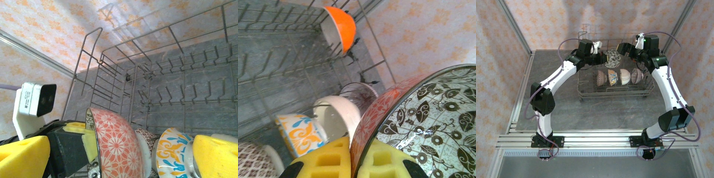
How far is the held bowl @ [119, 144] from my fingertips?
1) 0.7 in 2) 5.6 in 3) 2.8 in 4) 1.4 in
3
